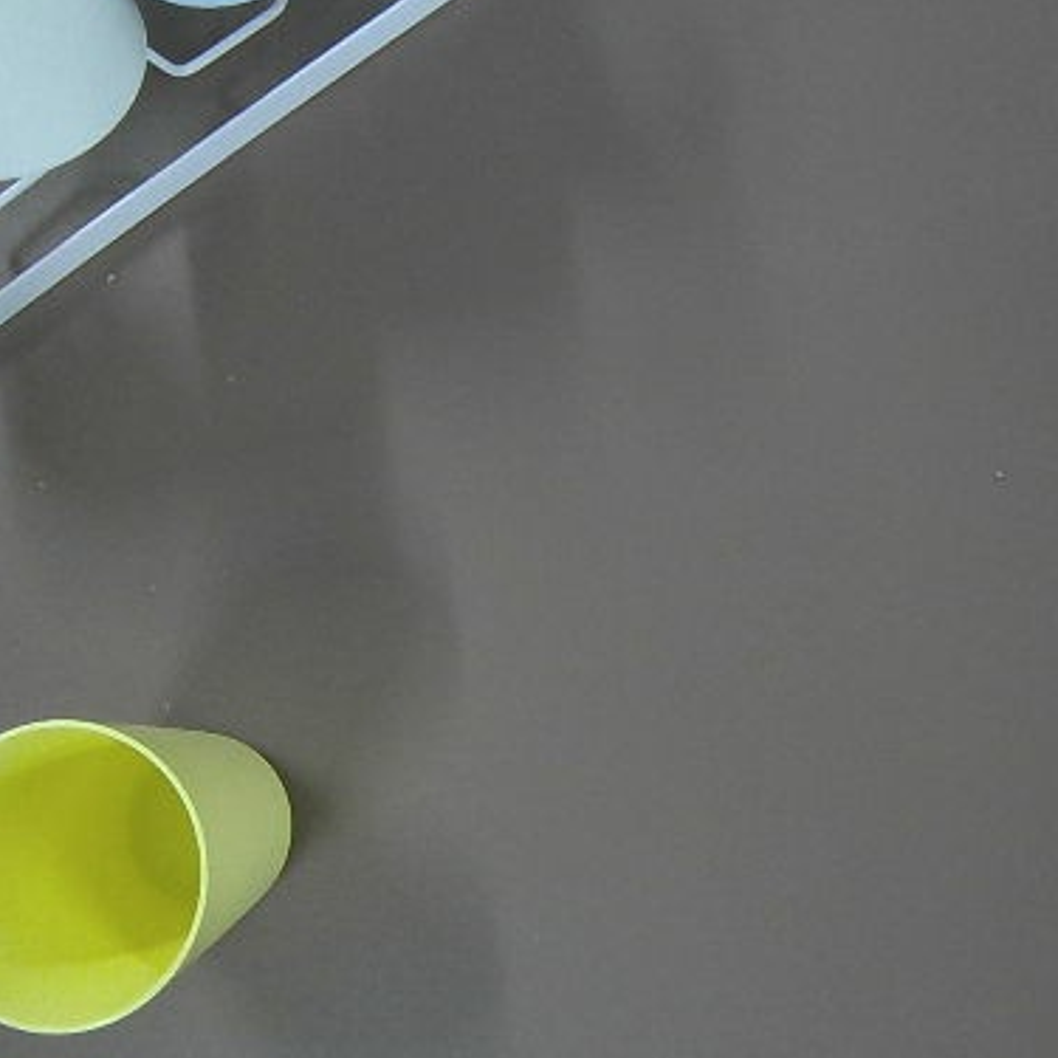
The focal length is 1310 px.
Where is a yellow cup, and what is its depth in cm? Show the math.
Location: (69, 867)
Endpoints: (101, 723), (101, 1028)
Span in pixels = 1028 − 723 = 305 px
Actual span ≈ 8.2 cm
Depth = focal length × actual span / span in pixels = 1310 × 8.2 / 305 = 35.2 cm
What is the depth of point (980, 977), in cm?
38.6
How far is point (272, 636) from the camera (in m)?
0.41
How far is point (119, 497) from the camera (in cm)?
41.3
